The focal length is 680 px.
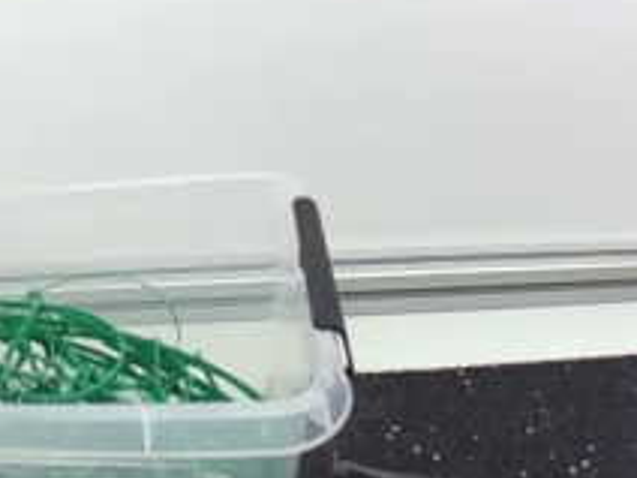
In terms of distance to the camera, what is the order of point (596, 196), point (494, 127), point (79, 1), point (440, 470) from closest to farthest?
point (440, 470) < point (79, 1) < point (494, 127) < point (596, 196)

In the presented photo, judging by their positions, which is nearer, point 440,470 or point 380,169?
point 440,470

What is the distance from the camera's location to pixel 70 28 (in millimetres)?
466

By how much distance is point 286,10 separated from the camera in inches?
18.98

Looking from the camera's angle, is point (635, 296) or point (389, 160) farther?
point (635, 296)

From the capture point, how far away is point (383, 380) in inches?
18.91

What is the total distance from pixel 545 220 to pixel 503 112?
112 mm

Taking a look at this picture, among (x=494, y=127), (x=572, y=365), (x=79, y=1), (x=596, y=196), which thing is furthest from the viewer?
(x=596, y=196)

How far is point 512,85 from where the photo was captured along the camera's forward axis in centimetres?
52.9

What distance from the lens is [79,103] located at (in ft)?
1.626

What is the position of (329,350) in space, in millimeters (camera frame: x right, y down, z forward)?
(5, 41, 255)

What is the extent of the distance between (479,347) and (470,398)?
7.6 cm

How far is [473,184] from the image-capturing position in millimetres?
570

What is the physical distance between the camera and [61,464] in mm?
230

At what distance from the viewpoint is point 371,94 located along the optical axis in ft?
1.712

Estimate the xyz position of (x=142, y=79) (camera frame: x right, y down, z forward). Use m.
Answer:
(-0.128, -0.122, 0.494)

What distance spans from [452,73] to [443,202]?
0.111m

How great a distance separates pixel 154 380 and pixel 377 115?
27.6 cm

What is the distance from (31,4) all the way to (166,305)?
0.812ft

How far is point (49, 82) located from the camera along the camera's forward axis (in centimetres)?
48.4

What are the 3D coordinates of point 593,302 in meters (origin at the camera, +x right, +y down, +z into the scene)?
(0.254, 0.050, 0.585)

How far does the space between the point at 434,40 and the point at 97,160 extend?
0.923 ft

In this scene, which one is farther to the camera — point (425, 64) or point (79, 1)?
point (425, 64)
